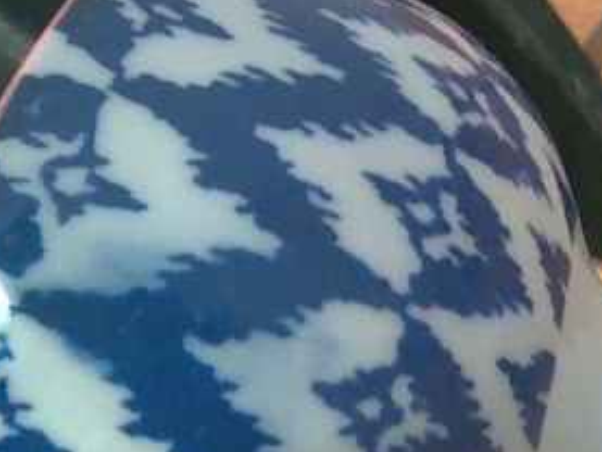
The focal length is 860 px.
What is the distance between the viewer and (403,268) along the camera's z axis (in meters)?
0.064

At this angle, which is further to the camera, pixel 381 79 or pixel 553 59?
pixel 553 59

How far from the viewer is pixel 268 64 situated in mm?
69

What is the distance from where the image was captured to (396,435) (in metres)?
0.060

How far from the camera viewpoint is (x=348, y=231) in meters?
0.063

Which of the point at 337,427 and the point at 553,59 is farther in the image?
the point at 553,59

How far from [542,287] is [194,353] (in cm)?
3.3

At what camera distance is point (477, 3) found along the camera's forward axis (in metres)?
0.122

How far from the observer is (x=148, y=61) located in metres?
0.066

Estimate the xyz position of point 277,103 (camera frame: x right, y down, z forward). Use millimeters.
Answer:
(-2, -9, 67)

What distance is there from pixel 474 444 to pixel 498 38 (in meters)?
0.072

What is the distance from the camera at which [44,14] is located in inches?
4.32

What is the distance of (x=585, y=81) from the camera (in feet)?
0.379

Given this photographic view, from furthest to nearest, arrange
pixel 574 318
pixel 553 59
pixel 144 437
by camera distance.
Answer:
pixel 553 59, pixel 574 318, pixel 144 437

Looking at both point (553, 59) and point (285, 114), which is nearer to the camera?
point (285, 114)

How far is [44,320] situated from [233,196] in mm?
16

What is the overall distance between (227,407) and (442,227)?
2.3cm

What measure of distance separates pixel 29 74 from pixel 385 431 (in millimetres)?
37

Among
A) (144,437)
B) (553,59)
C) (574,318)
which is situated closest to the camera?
(144,437)

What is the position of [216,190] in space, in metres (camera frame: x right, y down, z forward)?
(-0.006, -0.002, 0.061)

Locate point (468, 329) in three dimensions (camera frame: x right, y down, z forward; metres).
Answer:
(0.013, 0.008, 0.066)

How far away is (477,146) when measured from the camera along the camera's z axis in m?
0.075
